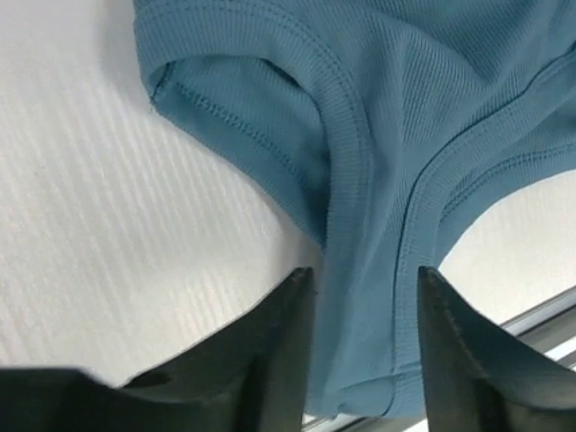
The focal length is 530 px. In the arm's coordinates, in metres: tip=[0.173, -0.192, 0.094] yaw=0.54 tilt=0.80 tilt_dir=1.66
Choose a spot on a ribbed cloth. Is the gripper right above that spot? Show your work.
Ribbed cloth: pixel (402, 56)
Where the gripper would land: (287, 230)
Gap right in the picture ≈ 0.033 m
Gap up in the picture ≈ 0.067 m
Picture right, in the arm's axes = (cos(yaw), sin(yaw)) = (cos(0.54), sin(0.54)) = (0.858, 0.514)
Picture up, in the arm's axes = (-sin(yaw), cos(yaw)) = (-0.514, 0.858)
Move = gap right * picture right + gap up * picture up = 0.033 * (0.858, 0.514) + 0.067 * (-0.514, 0.858) = (-0.006, 0.074) m
New position = tip + move = (0.173, -0.192) + (-0.006, 0.074) = (0.167, -0.118) m
Distance to move = sqrt((-0.006)^2 + 0.074^2) = 0.074 m
Lined up (within 0.02 m)? 0.074 >= 0.02, so no
